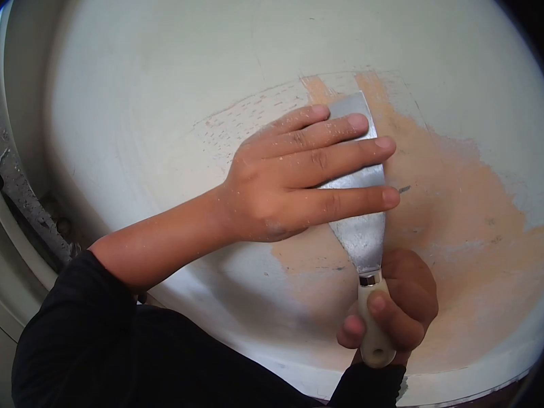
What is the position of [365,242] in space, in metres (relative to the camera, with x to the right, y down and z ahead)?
(0.065, 0.025, 0.132)

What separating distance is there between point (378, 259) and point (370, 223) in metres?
0.026

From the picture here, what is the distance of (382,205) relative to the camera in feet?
0.382

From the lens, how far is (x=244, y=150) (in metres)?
0.150

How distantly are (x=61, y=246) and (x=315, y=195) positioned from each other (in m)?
1.548

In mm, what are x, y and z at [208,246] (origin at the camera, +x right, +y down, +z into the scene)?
(-61, 41, 193)

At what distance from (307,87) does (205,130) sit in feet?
0.353

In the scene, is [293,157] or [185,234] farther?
[185,234]

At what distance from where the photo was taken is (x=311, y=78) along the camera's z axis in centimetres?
12.9

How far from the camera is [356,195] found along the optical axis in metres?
0.120

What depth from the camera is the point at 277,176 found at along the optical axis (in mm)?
130

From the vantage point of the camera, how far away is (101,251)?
185mm

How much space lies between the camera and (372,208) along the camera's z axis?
0.388 ft

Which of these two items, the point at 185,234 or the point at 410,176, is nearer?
the point at 410,176

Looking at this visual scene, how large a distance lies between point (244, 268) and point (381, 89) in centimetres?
32.5

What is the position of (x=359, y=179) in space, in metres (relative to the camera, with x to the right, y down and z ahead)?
(0.059, -0.017, 0.133)

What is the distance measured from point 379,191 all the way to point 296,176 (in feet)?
0.175

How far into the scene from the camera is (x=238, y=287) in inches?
16.35

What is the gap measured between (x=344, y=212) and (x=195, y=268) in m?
0.402

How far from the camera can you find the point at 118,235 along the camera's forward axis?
7.86 inches
